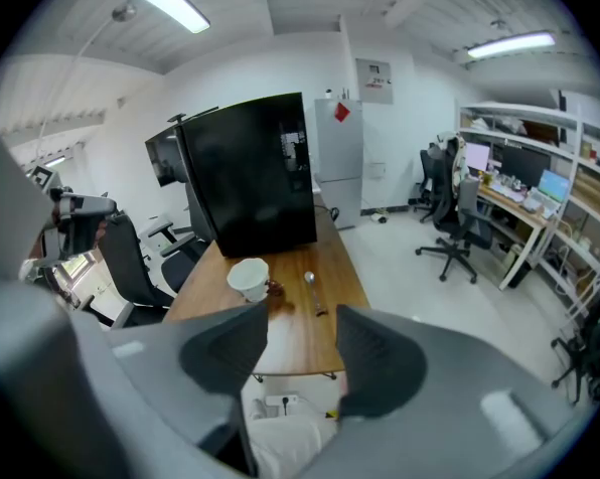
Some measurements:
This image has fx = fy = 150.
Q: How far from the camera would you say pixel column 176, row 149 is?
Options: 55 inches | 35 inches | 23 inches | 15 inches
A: 55 inches
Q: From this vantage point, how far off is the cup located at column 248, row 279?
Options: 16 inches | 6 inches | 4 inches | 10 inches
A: 16 inches
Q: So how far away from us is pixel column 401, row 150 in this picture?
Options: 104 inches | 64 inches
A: 64 inches
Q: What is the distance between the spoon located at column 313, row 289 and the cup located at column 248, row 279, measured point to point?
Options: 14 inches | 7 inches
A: 7 inches
